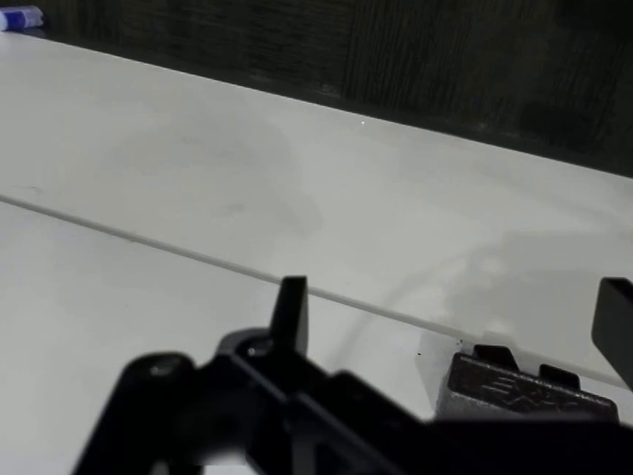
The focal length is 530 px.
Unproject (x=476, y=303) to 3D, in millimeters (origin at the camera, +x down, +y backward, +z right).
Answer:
(69, -550, 168)

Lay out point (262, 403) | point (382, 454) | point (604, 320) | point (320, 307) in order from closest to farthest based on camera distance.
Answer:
point (382, 454)
point (262, 403)
point (604, 320)
point (320, 307)

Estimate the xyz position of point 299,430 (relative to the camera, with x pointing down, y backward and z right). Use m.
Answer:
(0.034, -0.094, -0.003)

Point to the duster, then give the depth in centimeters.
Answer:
(520,387), 39.6 centimeters

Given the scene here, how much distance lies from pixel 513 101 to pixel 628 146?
0.282 meters

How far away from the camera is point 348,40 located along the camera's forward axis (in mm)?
1290

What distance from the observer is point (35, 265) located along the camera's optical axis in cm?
53.8

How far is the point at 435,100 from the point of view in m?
1.286

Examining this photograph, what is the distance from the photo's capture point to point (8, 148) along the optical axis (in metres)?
0.730

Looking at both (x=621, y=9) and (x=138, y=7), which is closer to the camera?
(x=621, y=9)

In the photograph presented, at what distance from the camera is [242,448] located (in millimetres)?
118

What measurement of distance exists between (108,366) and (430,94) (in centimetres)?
105.5

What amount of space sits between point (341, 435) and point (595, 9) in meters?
1.289

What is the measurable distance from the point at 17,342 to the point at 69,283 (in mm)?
78

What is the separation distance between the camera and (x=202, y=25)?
4.590ft

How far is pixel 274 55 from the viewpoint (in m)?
1.368

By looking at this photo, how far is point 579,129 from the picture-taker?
1.210 meters
